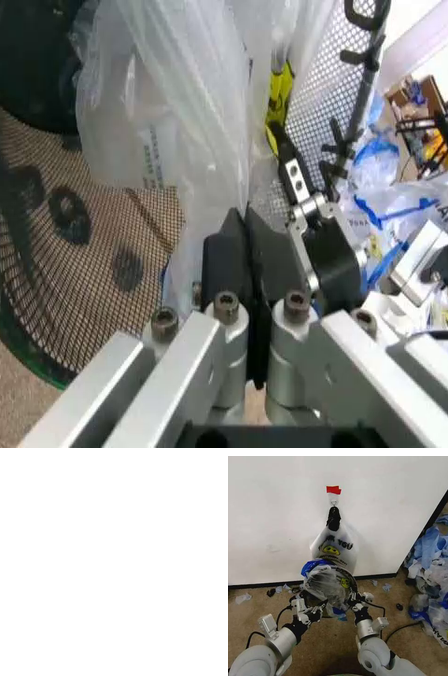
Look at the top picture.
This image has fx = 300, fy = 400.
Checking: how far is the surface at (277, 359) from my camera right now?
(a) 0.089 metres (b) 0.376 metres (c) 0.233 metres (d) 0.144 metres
a
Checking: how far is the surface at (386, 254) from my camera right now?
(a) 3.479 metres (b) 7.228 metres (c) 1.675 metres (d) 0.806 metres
d
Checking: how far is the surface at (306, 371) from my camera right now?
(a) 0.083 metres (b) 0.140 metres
a
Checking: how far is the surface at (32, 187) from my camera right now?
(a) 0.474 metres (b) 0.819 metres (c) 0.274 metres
a
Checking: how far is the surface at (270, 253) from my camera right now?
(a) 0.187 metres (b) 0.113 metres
b
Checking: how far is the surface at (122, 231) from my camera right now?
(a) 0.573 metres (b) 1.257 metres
a
